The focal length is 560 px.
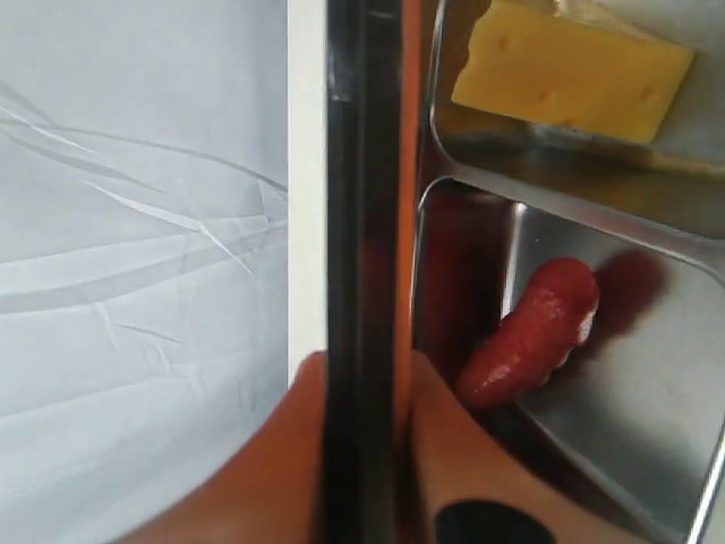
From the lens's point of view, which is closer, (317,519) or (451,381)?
(317,519)

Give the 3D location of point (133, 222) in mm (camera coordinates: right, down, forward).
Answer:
(-225, -24, 553)

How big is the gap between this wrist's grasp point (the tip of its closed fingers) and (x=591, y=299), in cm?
12.1

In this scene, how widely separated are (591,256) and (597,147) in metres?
0.043

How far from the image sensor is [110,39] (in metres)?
0.496

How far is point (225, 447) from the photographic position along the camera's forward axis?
2.257 ft

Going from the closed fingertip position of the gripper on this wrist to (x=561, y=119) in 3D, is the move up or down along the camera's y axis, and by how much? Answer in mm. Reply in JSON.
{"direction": "up", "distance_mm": 75}

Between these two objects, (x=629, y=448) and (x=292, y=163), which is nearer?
(x=629, y=448)

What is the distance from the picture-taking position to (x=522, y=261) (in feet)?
0.863

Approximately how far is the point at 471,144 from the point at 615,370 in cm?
10.7

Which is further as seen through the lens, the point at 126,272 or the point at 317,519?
the point at 126,272

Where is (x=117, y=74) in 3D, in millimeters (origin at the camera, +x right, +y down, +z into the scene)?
(-220, -155, 507)

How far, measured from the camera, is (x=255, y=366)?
0.673 meters

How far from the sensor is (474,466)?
7.5 centimetres

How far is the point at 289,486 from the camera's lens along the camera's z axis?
7.0cm

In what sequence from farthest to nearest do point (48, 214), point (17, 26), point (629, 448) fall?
point (48, 214), point (17, 26), point (629, 448)

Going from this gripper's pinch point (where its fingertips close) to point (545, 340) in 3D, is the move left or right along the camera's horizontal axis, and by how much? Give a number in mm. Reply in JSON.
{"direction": "right", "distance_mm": 69}

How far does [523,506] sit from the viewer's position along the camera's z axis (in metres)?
0.065

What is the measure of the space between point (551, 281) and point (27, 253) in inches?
19.06

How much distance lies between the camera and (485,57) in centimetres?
17.6

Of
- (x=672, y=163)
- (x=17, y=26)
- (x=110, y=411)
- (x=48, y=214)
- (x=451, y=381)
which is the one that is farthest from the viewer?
(x=110, y=411)

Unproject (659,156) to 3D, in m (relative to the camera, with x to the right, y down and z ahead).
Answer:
(0.104, -0.031, 0.196)

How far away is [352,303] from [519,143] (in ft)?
0.605

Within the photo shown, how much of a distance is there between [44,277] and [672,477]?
0.525m

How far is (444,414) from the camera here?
3.51 inches

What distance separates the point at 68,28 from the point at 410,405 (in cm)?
51.0

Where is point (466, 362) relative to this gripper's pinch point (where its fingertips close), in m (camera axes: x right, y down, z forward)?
(0.050, 0.025, 0.157)
